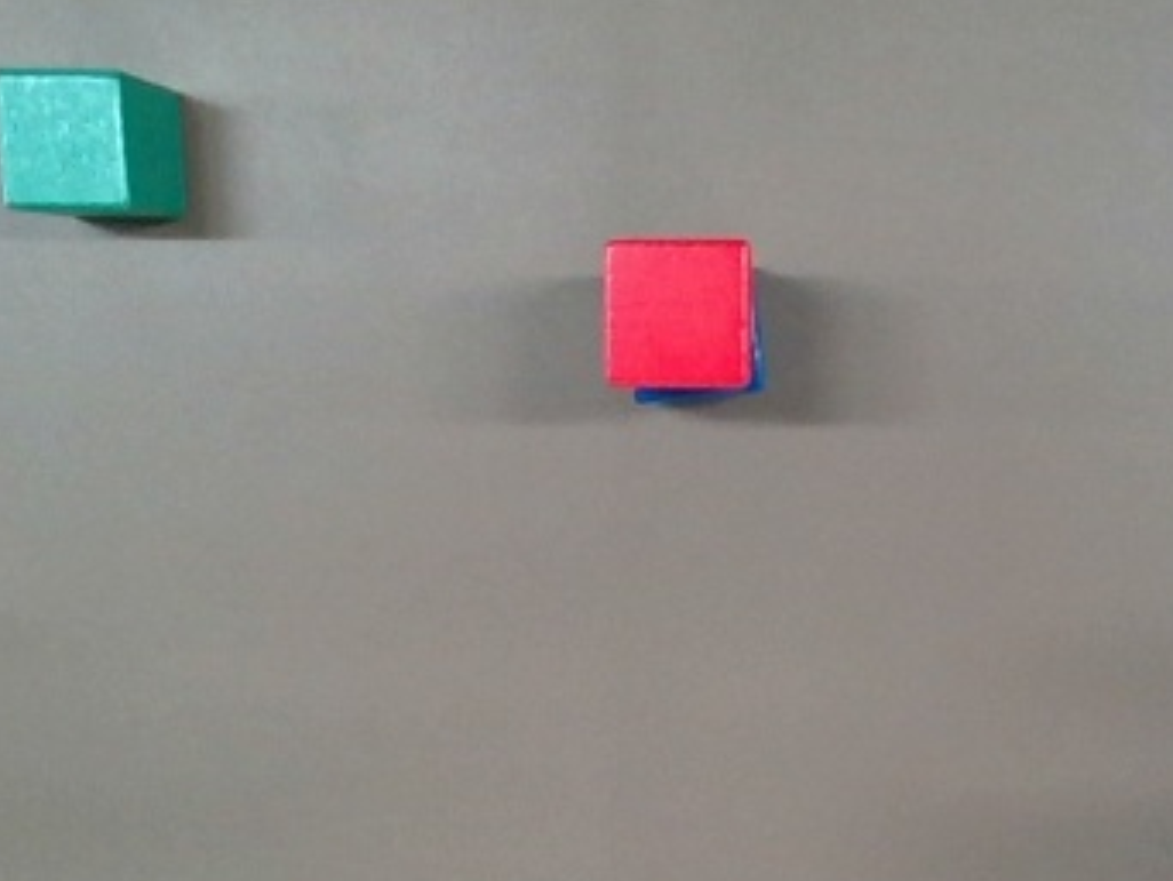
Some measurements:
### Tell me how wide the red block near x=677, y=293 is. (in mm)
51 mm

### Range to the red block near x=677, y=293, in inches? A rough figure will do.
18 in

